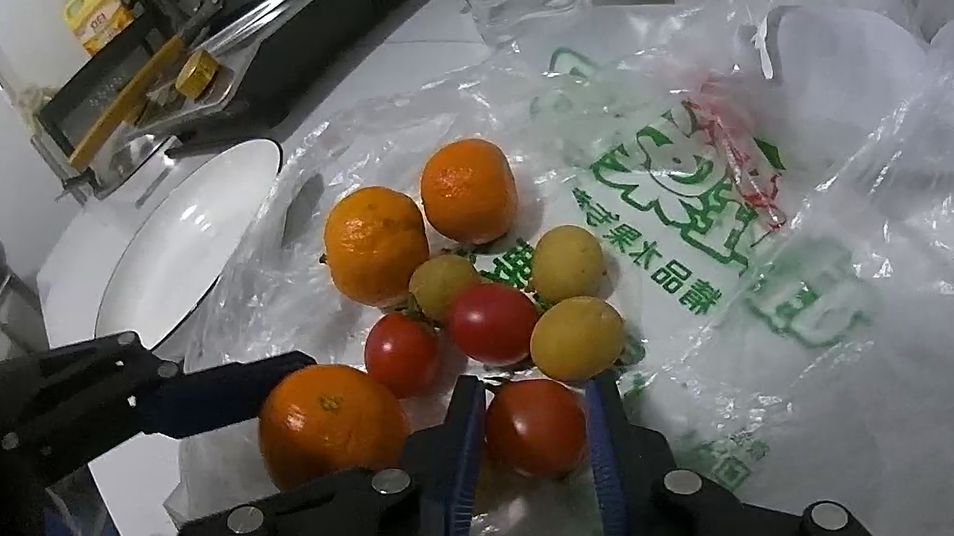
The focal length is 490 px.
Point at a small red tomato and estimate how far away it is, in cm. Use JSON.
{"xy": [401, 349], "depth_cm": 14.8}
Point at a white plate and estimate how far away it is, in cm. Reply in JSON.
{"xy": [176, 255], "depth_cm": 28.2}
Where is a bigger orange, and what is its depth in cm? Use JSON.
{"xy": [326, 420], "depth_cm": 11.2}
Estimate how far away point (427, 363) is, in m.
0.15
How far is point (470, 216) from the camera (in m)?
0.18
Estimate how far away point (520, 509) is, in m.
0.13
